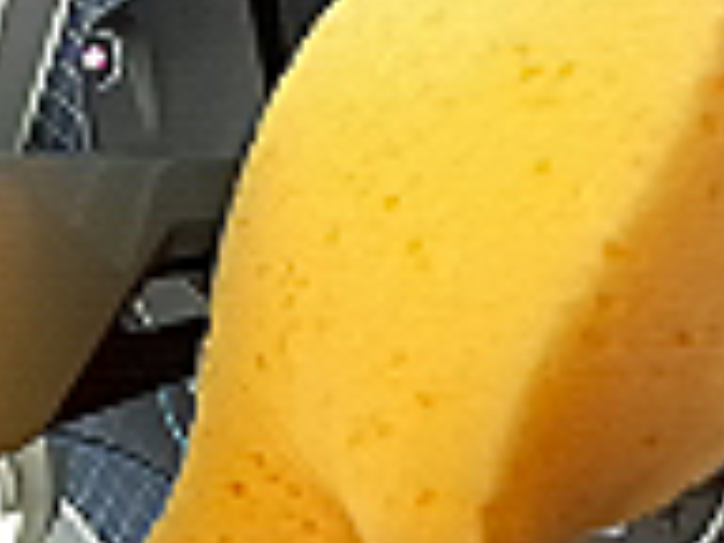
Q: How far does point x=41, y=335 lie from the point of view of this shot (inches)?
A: Estimated at 6.4 in.
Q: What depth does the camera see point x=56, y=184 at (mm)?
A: Close to 173 mm.
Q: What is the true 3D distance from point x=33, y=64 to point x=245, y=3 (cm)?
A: 72.5 cm
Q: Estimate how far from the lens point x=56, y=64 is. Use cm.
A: Point x=56, y=64 sits about 108.4 cm away.
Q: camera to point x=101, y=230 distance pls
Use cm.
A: 18.3 cm from the camera.
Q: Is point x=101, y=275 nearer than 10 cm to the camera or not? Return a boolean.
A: False
